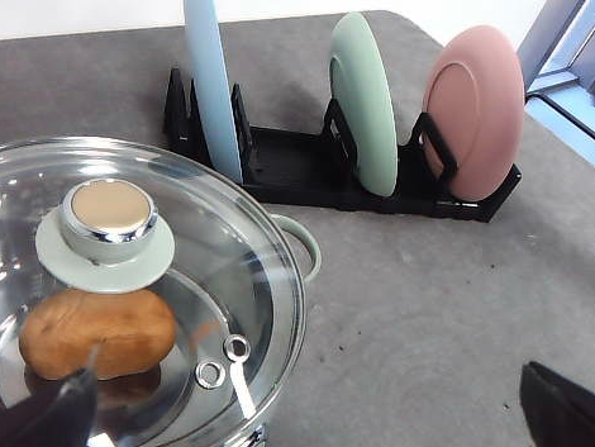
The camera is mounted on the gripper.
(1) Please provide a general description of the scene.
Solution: A pot with a transparent lid stands on a grey surface, and a brown, oval, potato-like object is visible in the pot area. Behind it, a black rack holds several pastel-coloured plates upright. Dark, blurred shapes appear at the lower edges of the image.
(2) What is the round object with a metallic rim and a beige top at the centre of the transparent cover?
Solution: It is the knob of the lid.
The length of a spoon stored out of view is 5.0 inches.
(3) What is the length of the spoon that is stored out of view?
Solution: The length of the spoon is 5.0 inches.
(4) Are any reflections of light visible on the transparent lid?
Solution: Yes, bright reflections are visible on the glass of the lid.
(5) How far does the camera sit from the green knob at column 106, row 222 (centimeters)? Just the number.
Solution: 29.7
